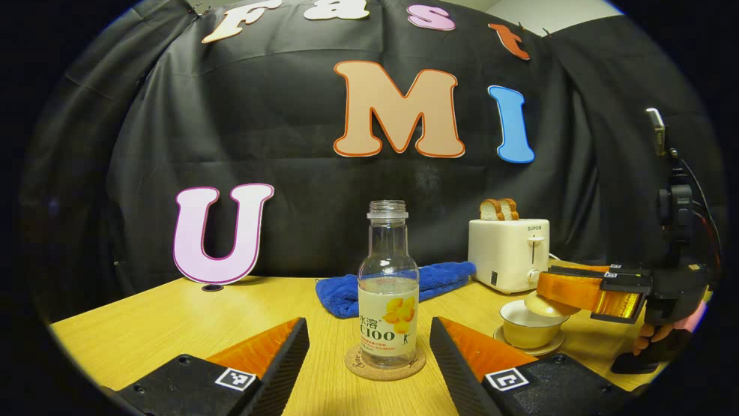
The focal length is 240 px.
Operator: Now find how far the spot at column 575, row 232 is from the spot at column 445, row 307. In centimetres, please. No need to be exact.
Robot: 51
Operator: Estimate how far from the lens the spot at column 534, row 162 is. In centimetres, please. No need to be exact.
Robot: 57
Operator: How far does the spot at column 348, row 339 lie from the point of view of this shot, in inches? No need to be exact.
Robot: 11
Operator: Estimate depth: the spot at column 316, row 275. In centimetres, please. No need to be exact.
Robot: 54
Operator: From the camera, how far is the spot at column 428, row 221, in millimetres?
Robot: 577
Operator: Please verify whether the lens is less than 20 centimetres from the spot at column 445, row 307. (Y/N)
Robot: N
